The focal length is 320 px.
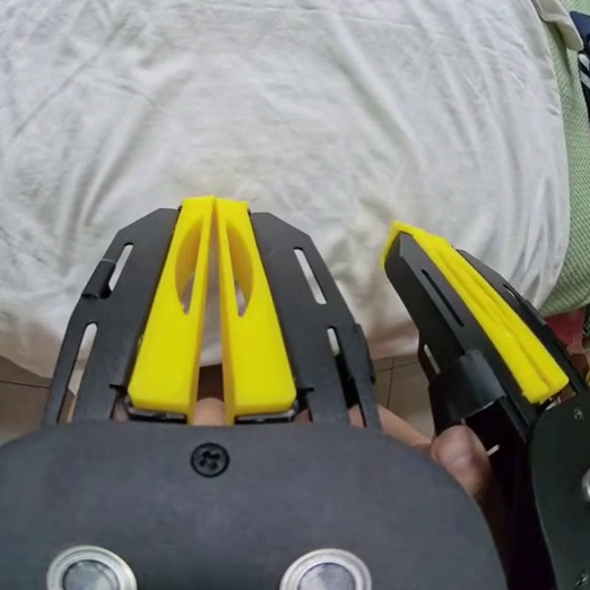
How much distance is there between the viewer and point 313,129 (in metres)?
0.189

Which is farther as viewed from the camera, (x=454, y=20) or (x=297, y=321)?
(x=454, y=20)

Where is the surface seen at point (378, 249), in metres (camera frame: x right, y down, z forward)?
(0.058, -0.030, 0.218)

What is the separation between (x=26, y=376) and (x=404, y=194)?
925 mm

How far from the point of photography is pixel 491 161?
0.773ft

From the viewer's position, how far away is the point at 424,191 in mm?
221

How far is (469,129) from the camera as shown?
224 millimetres

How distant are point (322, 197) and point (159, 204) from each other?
0.102 m

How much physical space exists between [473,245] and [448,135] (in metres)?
0.089

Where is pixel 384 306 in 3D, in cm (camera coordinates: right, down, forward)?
(6.5, 1.0, 23.0)

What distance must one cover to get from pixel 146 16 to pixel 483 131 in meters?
0.281

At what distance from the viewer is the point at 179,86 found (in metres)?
0.160

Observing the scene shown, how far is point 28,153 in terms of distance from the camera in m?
0.140

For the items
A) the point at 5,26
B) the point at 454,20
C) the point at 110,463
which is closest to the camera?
the point at 110,463

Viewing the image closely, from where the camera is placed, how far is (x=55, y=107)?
0.139 metres

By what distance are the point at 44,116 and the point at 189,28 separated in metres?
0.117

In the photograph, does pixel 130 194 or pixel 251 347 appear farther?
pixel 130 194

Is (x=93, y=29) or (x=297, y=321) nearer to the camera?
(x=297, y=321)

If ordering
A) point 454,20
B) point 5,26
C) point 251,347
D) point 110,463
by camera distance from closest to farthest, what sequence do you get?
point 110,463, point 251,347, point 5,26, point 454,20

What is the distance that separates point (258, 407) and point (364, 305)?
0.542 feet

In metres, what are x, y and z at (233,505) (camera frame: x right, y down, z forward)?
(-0.008, 0.037, 0.049)

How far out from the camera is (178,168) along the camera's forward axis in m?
0.170

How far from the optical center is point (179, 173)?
171mm
